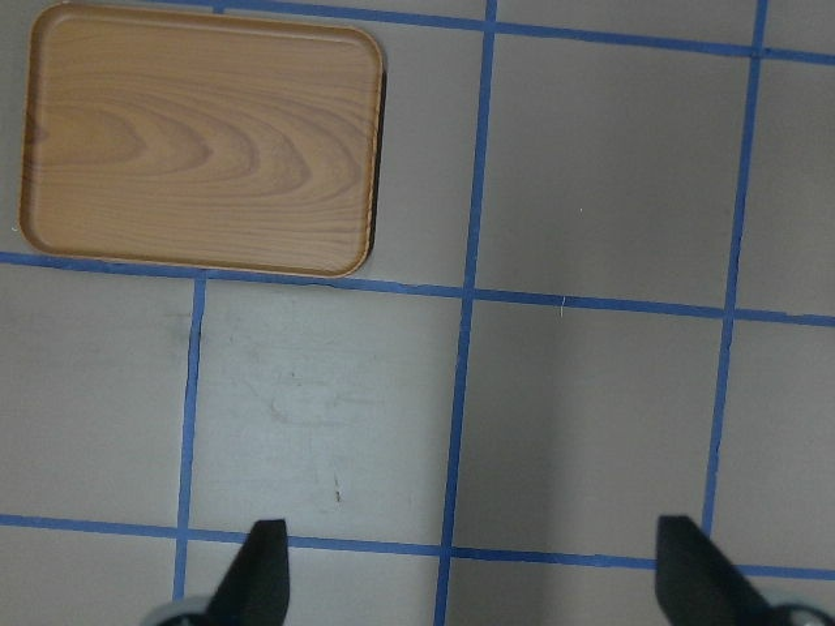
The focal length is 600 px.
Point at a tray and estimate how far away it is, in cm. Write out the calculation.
Position in the image: (198, 140)
Edge pixels: (27, 126), (377, 153)
Size in the image = sqrt((377 - 27)**2 + (153 - 126)**2) = 351 px
Physical size ~ 31.0 cm
Distance from the camera = focal length * physical size / size in the image = 600 * 31.0 / 351 = 53.0 cm
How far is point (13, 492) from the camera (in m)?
0.54
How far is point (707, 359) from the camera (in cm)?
55.5
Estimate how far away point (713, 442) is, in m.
0.56
